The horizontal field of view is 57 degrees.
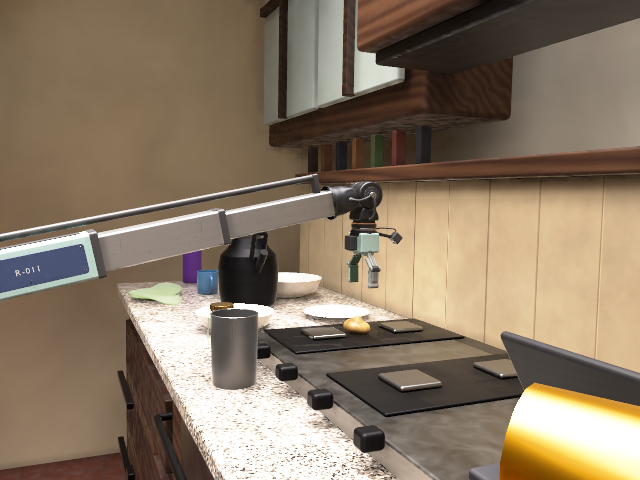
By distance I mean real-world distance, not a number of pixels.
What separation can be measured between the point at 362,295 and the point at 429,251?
1.595 feet

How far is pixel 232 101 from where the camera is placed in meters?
3.068

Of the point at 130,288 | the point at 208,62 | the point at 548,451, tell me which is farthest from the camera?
the point at 208,62

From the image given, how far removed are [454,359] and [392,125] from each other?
1.050 metres

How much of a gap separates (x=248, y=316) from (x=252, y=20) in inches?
90.14

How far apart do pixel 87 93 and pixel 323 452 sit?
2401mm

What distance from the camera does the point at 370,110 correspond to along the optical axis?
206.5 cm

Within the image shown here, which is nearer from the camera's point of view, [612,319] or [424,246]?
[612,319]

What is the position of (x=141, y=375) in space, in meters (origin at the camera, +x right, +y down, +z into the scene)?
(-0.608, 0.462, 2.020)

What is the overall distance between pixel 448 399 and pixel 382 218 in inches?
44.72

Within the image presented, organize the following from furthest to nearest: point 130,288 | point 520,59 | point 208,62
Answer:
point 208,62
point 130,288
point 520,59

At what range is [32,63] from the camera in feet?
8.836

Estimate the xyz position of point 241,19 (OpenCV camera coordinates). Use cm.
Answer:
(-40.5, -113.6, 305.5)

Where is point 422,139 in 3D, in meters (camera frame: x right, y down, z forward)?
(0.317, -0.311, 1.832)

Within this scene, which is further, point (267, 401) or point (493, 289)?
point (493, 289)

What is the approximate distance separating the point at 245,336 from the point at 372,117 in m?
1.105

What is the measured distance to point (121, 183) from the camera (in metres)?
2.882

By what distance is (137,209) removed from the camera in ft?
4.096

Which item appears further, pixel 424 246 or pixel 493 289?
pixel 424 246

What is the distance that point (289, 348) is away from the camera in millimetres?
1347

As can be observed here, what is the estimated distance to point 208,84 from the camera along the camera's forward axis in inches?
118.61

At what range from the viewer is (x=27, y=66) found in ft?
8.813

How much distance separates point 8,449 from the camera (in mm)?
2772
